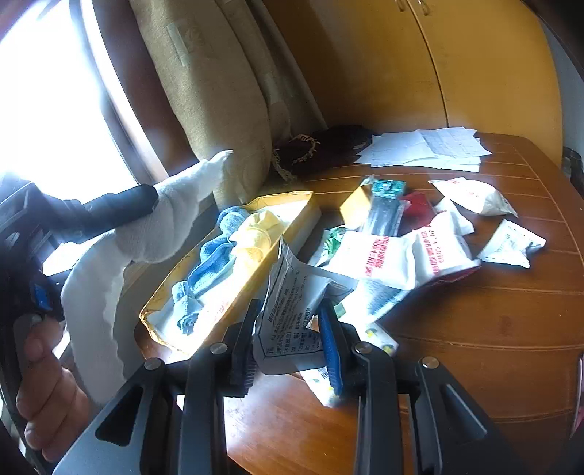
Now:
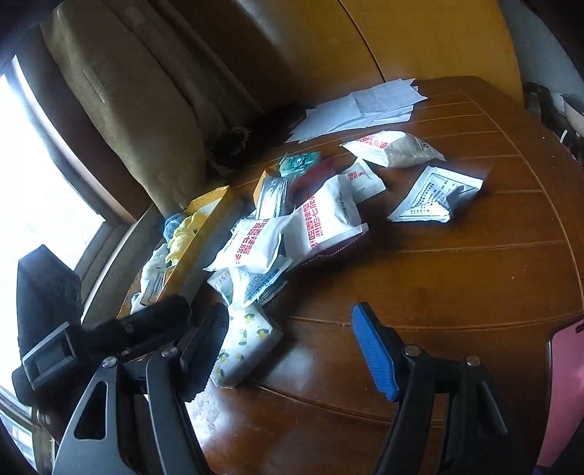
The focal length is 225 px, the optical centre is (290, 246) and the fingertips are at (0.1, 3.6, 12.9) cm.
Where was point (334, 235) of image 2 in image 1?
[455, 265]
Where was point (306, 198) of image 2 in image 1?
[419, 225]
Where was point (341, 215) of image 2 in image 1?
[460, 248]
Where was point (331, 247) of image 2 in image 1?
[449, 274]
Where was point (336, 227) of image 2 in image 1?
[458, 258]
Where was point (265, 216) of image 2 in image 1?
[381, 234]
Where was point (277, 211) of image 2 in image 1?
[391, 231]
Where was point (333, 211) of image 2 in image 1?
[454, 243]
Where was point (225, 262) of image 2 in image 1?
[349, 272]
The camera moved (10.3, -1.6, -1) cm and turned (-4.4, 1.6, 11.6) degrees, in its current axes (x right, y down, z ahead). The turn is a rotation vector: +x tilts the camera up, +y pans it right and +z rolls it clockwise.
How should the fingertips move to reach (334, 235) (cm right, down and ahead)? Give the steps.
Match in image 1: (455, 265)
Lens distortion: too large to triangulate
Depth by eye ~ 16.4 cm
Right of the camera = (x - centre x) * depth / focal length = (334 - 290) * 16.4 / 225 = 3.2 cm
Down from the camera = (y - centre y) * depth / focal length = (235 - 246) * 16.4 / 225 = -0.8 cm
From the fingertips = (right, down, depth) - fingertips = (3.2, -0.8, 16.4) - (0.1, 3.6, 12.9) = (3.1, -4.4, 3.5) cm
Between the fingers? no
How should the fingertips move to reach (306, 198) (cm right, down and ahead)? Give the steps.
Match in image 1: (419, 225)
Lens distortion: too large to triangulate
Depth by eye ~ 23.1 cm
Right of the camera = (x - centre x) * depth / focal length = (306 - 290) * 23.1 / 225 = 1.6 cm
Down from the camera = (y - centre y) * depth / focal length = (198 - 246) * 23.1 / 225 = -4.9 cm
From the fingertips = (right, down, depth) - fingertips = (1.6, -4.9, 23.1) - (0.1, 3.6, 12.9) = (1.5, -8.5, 10.2) cm
Between the fingers? no
